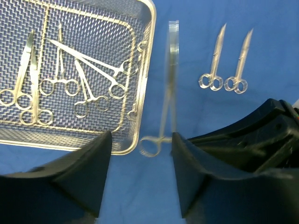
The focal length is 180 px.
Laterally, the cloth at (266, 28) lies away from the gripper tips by 0.26 m to the right.
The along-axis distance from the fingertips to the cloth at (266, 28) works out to 0.32 m.
